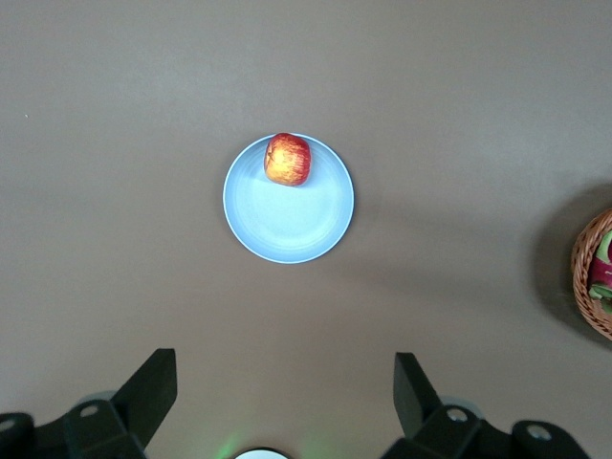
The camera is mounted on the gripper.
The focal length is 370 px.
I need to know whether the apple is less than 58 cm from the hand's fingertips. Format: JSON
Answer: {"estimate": true}
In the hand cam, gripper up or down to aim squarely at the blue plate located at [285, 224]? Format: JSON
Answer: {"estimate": "up"}
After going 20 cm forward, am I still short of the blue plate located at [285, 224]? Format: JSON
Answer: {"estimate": true}
